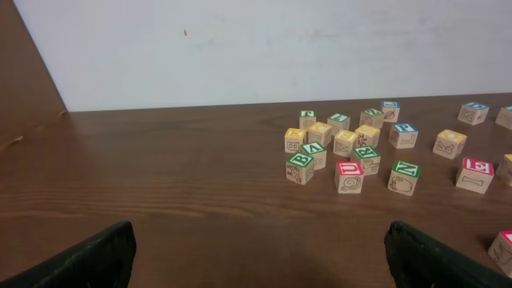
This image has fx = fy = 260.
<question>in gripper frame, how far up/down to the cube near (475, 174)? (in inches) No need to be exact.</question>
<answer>The gripper's vertical error to the cube near (475, 174), expressed in its own frame, is 4 inches down.</answer>
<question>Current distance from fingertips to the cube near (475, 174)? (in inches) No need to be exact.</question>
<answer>Approximately 14 inches.</answer>
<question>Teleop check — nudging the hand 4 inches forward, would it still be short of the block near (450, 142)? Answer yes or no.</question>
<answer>Yes</answer>
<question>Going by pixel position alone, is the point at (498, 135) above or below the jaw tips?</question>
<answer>In the picture, the point at (498, 135) is above the jaw tips.</answer>
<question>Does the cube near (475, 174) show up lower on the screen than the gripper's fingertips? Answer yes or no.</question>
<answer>No.</answer>
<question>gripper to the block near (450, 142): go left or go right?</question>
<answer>My answer: right.</answer>
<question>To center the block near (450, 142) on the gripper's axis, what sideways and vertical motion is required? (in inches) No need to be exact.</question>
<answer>The gripper should go 11 inches to the right and 4 inches down.</answer>
